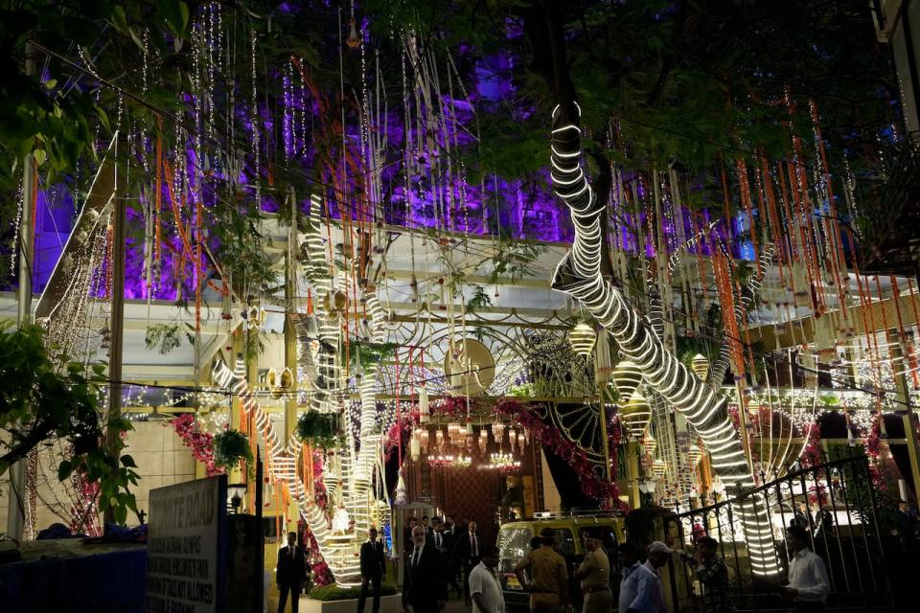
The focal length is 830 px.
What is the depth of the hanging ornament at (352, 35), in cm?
607.4
